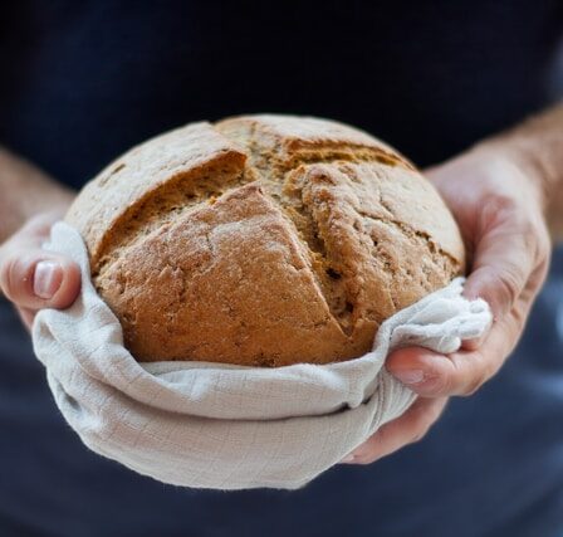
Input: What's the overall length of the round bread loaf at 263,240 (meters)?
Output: Judging from the image, the round bread loaf at 263,240 is about 0.194 meters long.
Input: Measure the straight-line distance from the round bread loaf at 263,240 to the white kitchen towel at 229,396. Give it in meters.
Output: The 3D distance between the round bread loaf at 263,240 and the white kitchen towel at 229,396 comes to 0.081 meters.
